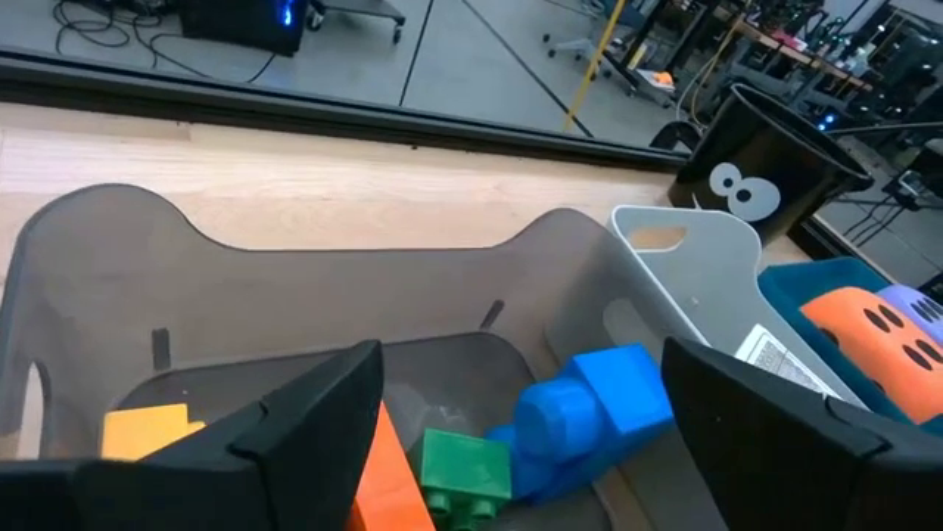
Input: Sweeping the blue plastic brick at (591, 413) farther from the orange plastic brick at (386, 480): fingers go on which side of the blue plastic brick at (591, 413), left or right, in the camera view?
Output: left
Input: If the blue plastic brick at (591, 413) had been mistakenly moved to exactly where the orange plastic brick at (386, 480) is, which way would it need to go back in the image, right or left?
Output: right
